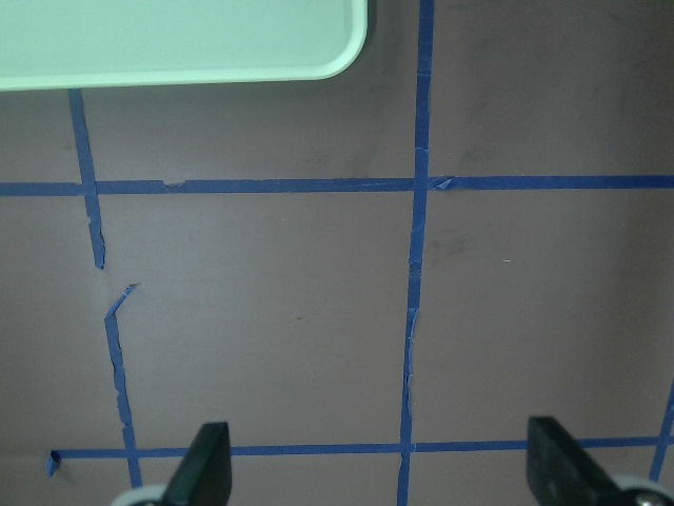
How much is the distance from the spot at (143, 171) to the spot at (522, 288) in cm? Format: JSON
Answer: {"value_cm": 30.3}
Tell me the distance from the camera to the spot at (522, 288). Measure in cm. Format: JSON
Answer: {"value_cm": 39.1}
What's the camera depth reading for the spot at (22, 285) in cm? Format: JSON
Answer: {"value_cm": 37.8}
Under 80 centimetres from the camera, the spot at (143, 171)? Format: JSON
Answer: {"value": true}
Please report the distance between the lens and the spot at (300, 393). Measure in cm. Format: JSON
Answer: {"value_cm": 41.7}
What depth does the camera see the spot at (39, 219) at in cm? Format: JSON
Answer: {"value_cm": 36.2}
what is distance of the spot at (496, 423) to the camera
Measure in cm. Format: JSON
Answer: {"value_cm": 43.2}
